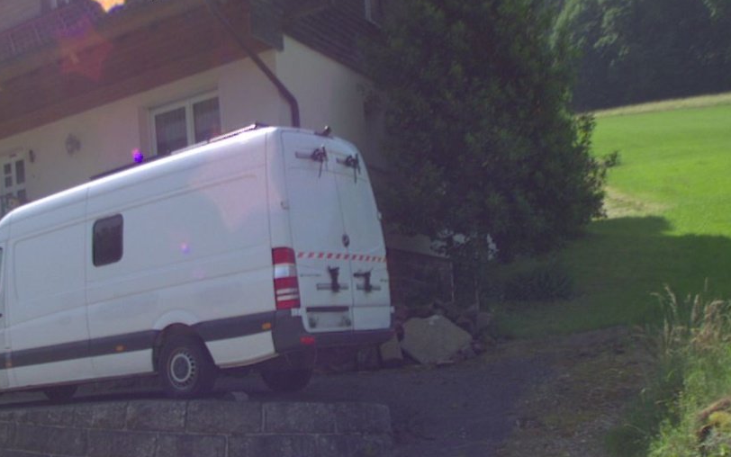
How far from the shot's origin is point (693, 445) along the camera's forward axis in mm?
7167

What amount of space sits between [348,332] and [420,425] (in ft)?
4.44

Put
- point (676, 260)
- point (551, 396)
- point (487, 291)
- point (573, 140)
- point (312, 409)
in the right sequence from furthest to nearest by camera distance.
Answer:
point (676, 260) → point (573, 140) → point (487, 291) → point (551, 396) → point (312, 409)

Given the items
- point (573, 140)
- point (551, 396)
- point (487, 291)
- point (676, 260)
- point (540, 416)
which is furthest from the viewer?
point (676, 260)

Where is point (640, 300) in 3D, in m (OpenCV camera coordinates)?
(4.07, 1.09, 14.25)

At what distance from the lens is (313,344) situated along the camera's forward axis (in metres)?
8.53

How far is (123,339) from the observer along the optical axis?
9.58 m

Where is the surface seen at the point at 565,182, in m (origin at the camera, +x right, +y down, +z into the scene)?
(3.11, -0.68, 15.09)

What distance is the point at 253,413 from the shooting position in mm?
8524

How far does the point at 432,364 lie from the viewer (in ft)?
39.6

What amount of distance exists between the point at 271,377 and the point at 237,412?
186cm

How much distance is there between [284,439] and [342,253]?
6.23 feet

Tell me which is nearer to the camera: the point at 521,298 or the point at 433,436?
the point at 433,436

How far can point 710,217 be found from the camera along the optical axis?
77.2ft

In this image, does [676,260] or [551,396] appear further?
[676,260]

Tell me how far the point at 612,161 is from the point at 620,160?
0.64ft

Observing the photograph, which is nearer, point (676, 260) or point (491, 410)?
point (491, 410)

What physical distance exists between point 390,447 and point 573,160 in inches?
305

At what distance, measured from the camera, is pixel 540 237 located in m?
16.0

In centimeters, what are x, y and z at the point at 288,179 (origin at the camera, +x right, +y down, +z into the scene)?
(-75, -46, 878)

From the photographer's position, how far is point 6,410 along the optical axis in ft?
38.1

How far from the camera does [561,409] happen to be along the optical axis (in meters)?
9.51

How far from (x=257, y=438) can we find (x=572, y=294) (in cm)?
859
